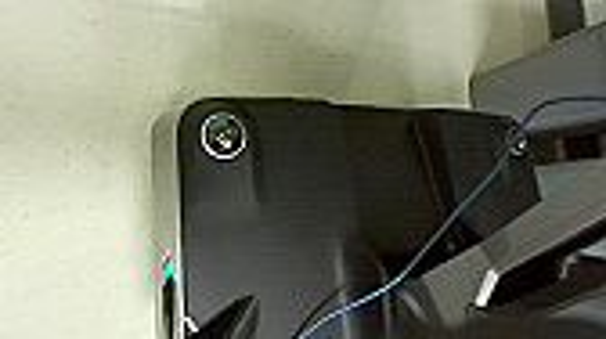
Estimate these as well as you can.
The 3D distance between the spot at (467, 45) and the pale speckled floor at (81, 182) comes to 107.9 cm.
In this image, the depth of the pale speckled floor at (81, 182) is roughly 57.1 cm.
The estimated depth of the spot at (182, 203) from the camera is 36.0 cm.
